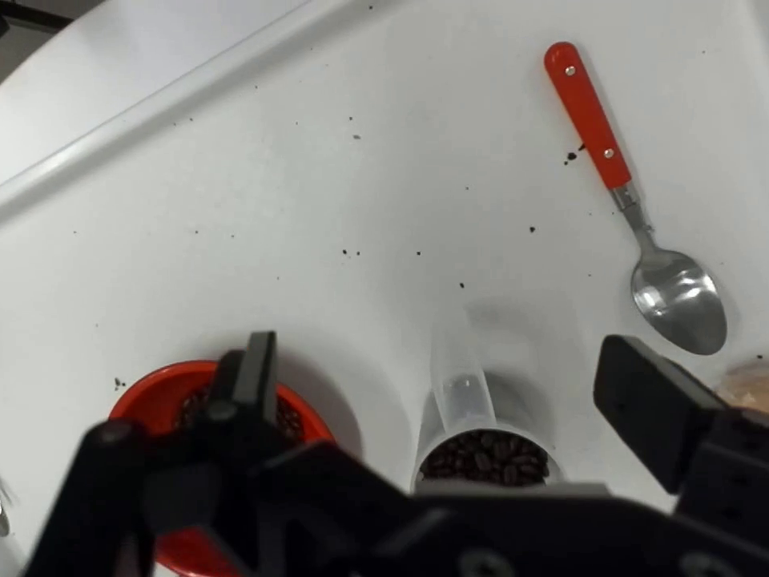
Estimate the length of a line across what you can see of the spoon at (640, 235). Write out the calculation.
True size ≈ 16.9 cm
Edge pixels: (560, 98), (710, 353)
Apparent size = √((710 − 560)² + (353 − 98)²) = 296 px
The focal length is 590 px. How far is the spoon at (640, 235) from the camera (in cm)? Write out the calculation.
Depth = focal length × true size / apparent size = 590 × 16.9 / 296 = 33.7 cm
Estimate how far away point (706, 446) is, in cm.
10.2
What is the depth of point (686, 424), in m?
0.125
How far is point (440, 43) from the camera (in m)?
0.337
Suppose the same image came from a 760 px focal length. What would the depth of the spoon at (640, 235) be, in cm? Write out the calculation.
Depth = focal length × true size / apparent size = 760 × 16.9 / 296 = 43.4 cm
